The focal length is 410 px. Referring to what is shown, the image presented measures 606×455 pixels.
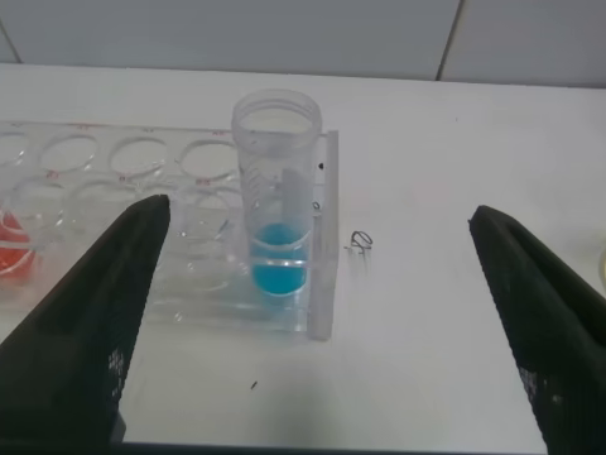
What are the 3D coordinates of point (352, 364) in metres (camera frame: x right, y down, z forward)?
(0.026, 0.071, 0.213)

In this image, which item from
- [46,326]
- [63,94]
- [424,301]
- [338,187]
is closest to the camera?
[46,326]

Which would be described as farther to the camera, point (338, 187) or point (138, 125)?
point (138, 125)

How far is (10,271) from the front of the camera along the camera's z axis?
0.663 ft

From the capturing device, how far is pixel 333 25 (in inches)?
13.77

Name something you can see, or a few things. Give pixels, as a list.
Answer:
- clear tube rack [136,171]

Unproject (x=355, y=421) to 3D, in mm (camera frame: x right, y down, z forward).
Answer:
(25, 93, 195)

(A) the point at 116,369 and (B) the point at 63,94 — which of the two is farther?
(B) the point at 63,94

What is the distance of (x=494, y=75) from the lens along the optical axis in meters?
0.378

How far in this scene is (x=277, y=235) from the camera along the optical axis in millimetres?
179

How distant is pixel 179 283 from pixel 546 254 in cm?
18.7

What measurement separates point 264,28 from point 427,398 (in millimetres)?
312

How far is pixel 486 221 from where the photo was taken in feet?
0.365

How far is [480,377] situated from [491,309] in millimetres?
43

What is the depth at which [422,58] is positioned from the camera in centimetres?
36.9

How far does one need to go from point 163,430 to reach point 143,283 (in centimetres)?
12.3

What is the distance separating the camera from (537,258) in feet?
0.316

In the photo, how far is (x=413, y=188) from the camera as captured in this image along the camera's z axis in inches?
11.68
